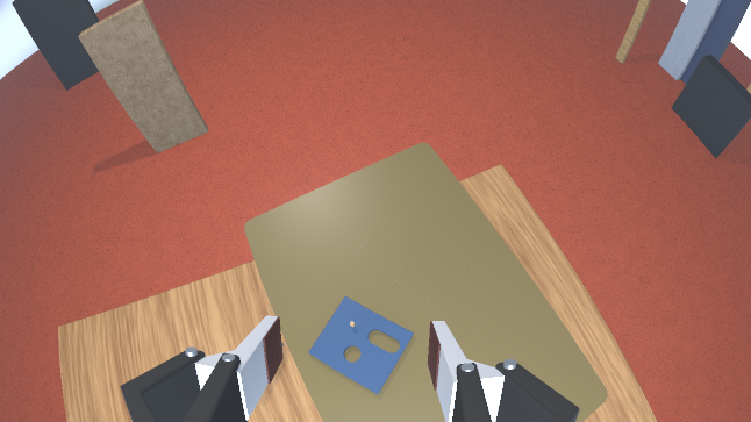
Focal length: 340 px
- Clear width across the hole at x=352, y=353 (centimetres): 2.3
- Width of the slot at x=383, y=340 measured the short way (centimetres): 2.1
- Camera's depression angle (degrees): 61
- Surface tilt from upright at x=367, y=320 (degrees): 90
